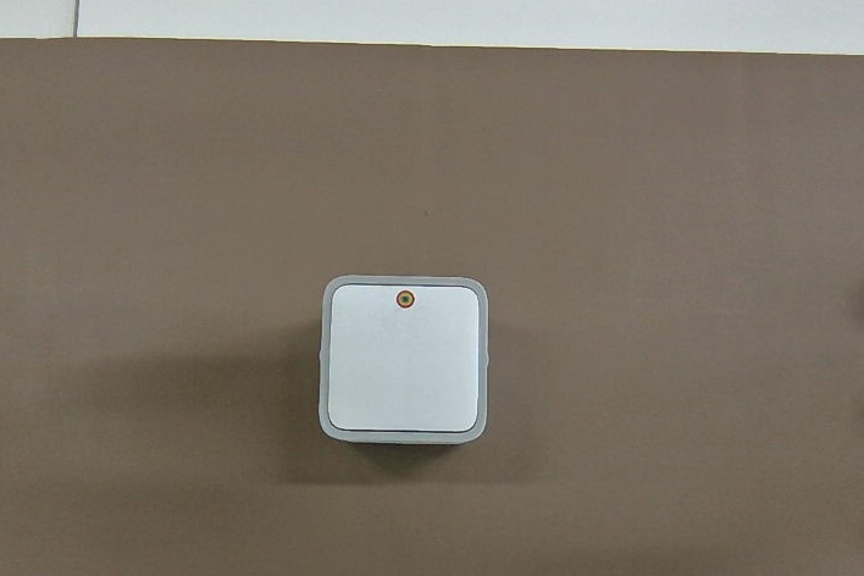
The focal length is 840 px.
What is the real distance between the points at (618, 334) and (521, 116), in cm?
26.5
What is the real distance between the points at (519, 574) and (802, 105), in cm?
60.0
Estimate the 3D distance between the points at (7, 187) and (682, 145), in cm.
73.5
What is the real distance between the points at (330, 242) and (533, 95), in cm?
28.0
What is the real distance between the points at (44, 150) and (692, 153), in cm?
70.9
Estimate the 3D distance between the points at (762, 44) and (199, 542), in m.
0.82
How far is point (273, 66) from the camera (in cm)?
92.9
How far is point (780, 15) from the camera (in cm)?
94.5
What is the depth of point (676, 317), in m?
0.89
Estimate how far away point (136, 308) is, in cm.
88.8
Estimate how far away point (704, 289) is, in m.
0.90
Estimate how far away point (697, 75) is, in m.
0.93
